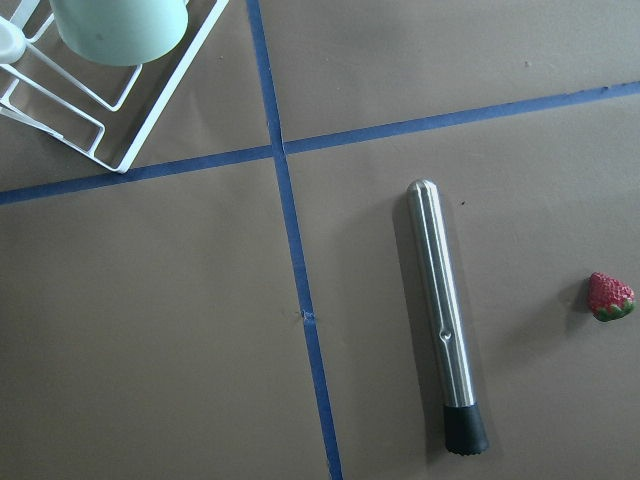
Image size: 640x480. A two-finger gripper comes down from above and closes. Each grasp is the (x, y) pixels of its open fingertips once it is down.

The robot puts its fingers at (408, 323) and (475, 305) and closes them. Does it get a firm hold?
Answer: Yes

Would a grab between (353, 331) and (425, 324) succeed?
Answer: No

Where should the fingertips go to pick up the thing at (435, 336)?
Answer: [[412, 317], [470, 308]]

